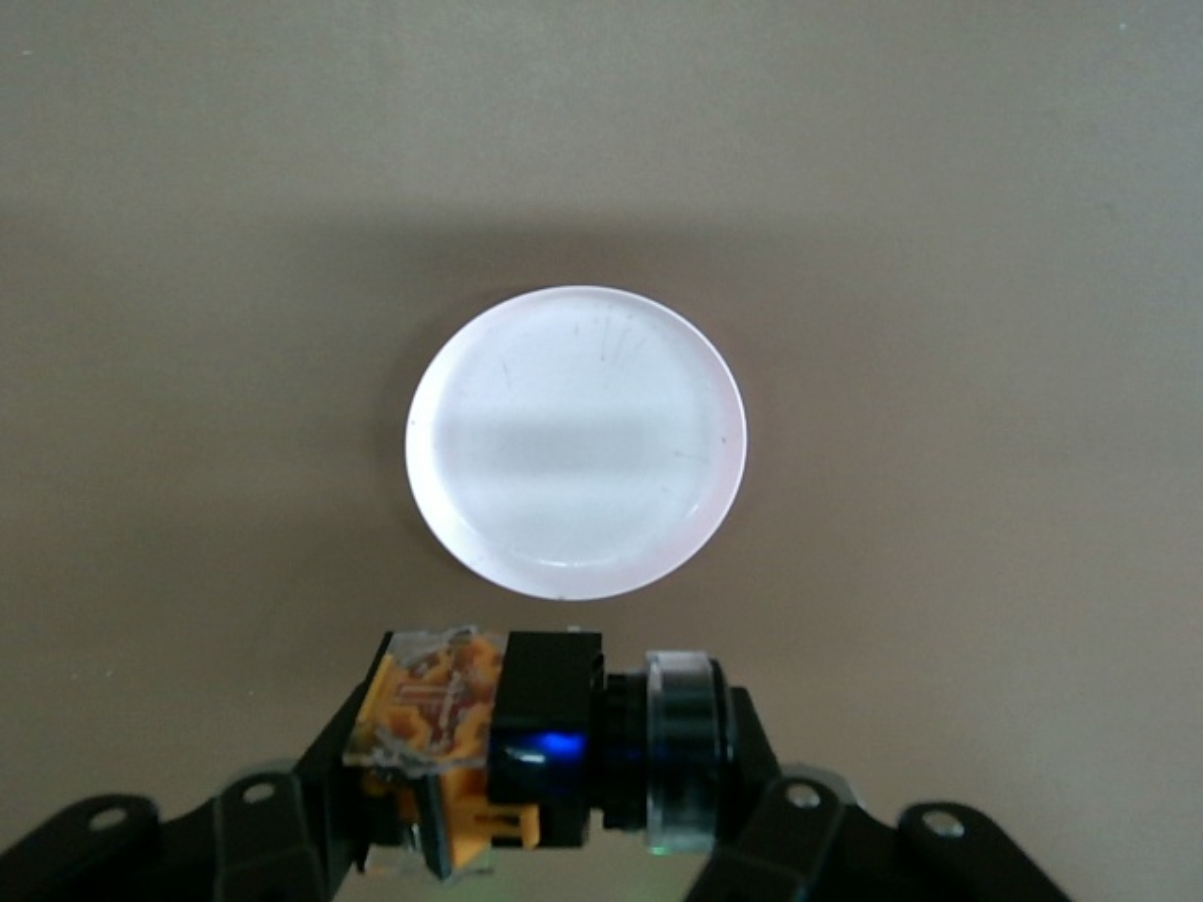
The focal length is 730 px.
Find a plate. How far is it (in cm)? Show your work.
Pixel: (578, 431)
Edges: (406, 443), (745, 443)
Span in the image = 745 - 406 = 339 px
Real span ~ 18.5 cm
Depth = focal length * real span / span in the image = 730 * 18.5 / 339 = 39.8 cm
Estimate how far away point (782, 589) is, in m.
0.466
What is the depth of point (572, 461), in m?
0.416
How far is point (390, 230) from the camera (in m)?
0.360
